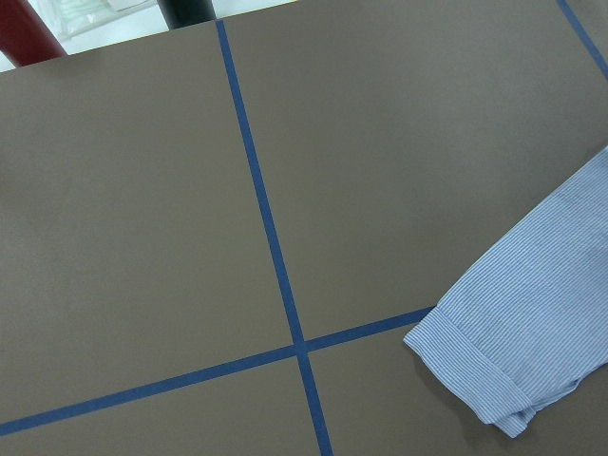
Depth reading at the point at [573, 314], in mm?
394
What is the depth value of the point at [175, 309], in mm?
414
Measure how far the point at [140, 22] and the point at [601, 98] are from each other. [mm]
614
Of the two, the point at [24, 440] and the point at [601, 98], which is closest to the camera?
point at [24, 440]
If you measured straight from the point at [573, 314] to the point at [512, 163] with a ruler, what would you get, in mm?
157
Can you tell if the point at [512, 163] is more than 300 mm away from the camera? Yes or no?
Yes.
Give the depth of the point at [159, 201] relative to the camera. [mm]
454
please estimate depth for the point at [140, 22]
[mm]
653
